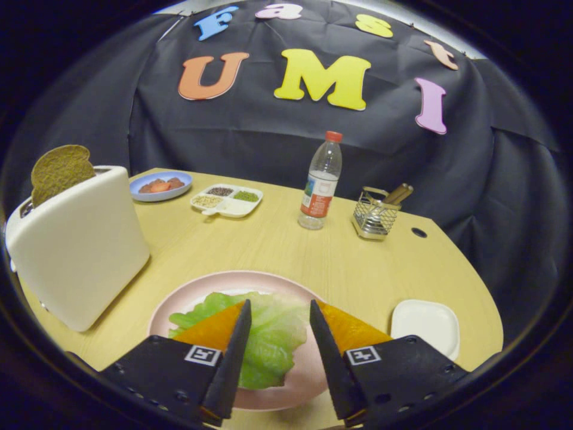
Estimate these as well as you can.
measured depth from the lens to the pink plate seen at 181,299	7.1 in
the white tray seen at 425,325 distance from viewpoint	7.1 in
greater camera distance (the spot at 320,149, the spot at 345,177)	the spot at 345,177
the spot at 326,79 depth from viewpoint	21.9 in
